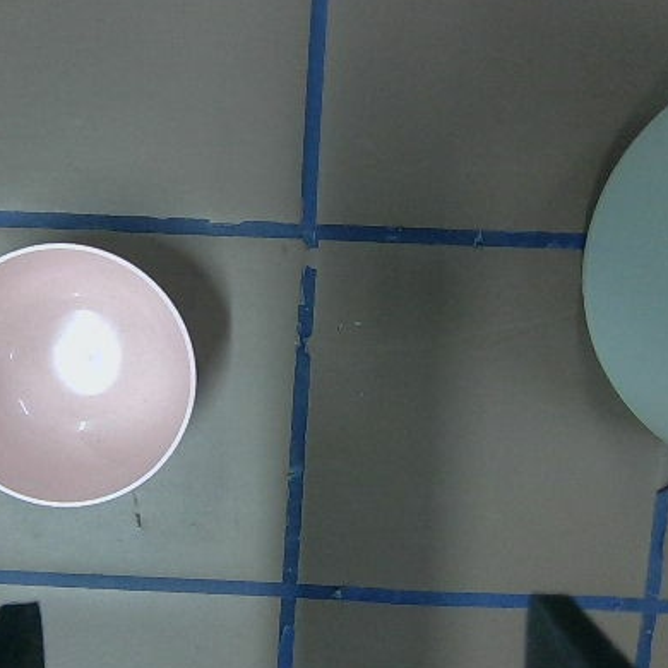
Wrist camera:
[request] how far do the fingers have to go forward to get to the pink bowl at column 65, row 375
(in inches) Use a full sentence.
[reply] The pink bowl at column 65, row 375 lies ahead of the gripper tips, along the gripper axis, by 13.8 in.
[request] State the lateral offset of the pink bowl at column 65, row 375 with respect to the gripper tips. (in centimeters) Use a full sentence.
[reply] Compared with the fingertips, the pink bowl at column 65, row 375 sits off to the side by 11.0 cm left.
